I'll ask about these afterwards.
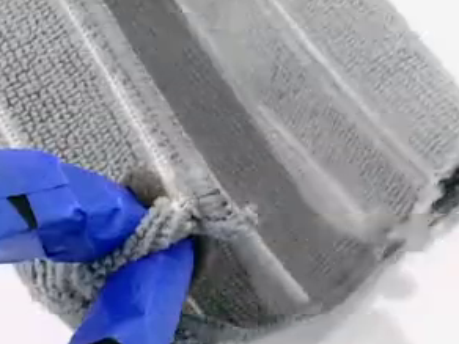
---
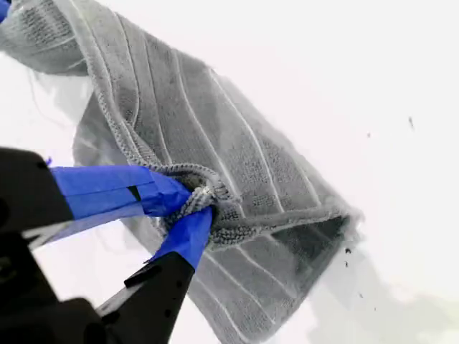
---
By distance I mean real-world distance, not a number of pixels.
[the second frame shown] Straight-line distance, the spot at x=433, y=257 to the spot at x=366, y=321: 2.2 inches.
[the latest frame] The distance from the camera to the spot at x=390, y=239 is 7.6 inches.
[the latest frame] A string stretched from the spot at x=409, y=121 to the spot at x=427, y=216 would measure 2.2 inches.
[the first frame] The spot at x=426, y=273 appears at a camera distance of 7.2 inches.
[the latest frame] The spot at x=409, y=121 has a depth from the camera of 7.4 inches.
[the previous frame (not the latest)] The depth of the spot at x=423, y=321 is 7.2 inches.
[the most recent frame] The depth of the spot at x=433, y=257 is 7.1 inches.
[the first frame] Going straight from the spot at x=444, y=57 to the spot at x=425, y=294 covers 2.4 inches.
